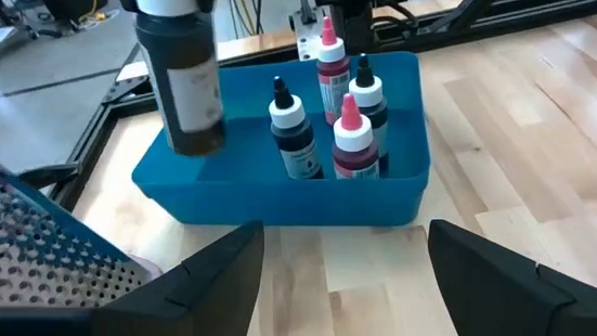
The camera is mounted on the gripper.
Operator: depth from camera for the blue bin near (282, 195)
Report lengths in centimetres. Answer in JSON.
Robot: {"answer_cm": 28.3}
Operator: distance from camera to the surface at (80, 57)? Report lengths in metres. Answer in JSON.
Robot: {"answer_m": 3.075}
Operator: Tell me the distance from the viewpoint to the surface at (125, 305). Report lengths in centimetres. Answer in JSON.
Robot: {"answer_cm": 5.9}
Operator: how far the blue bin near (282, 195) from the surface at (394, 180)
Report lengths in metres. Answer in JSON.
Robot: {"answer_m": 0.090}
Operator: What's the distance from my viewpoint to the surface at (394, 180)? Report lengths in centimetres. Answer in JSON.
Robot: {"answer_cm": 24.6}
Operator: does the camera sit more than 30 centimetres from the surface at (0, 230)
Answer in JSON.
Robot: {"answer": false}
